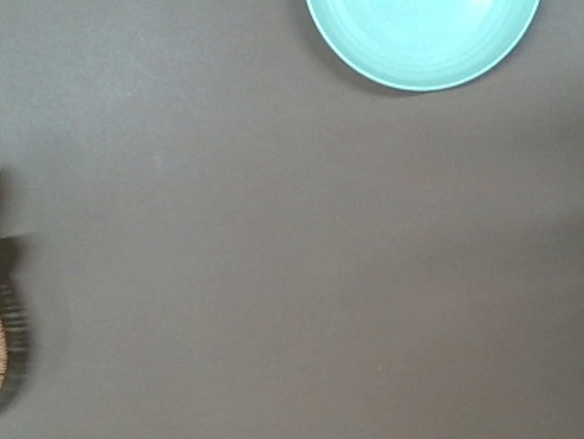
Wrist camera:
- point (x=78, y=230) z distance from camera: 612 mm
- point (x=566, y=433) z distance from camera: 621 mm
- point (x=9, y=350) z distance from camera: 638 mm
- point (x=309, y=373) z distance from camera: 625 mm
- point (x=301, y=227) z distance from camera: 598 mm
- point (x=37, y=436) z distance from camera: 654 mm
